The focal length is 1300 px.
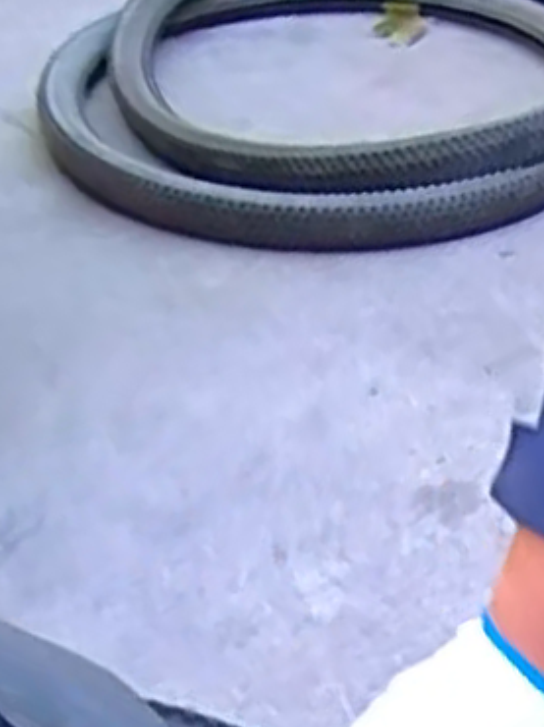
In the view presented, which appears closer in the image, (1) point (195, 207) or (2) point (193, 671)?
(2) point (193, 671)

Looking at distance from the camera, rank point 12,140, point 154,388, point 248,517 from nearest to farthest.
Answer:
point 248,517 → point 154,388 → point 12,140

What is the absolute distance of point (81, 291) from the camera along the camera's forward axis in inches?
45.50

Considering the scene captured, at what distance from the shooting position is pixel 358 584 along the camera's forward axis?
881 mm

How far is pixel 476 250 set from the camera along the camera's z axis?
3.854ft

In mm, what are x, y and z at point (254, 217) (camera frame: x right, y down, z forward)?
(-16, -133, 1182)

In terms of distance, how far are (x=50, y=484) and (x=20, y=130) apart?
51.4cm

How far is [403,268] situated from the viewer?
1.161 metres

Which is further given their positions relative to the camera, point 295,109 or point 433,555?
point 295,109

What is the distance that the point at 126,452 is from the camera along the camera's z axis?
3.240 ft

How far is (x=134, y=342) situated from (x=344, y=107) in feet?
1.570

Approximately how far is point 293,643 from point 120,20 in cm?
87.0

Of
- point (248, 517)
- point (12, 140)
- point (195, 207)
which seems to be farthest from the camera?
point (12, 140)

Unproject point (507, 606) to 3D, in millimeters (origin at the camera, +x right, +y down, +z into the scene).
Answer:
(95, 97, 526)

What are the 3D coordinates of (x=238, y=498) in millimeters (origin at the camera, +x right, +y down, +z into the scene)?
(-23, 94, 943)

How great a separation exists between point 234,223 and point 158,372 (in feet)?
0.647

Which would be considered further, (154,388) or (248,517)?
(154,388)

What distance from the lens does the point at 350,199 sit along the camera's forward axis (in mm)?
1190

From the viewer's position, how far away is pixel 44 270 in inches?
46.79

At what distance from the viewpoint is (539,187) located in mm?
1204

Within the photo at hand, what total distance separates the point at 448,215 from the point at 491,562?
404mm

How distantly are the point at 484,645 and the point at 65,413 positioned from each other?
21.63 inches

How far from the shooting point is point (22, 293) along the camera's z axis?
1164 mm
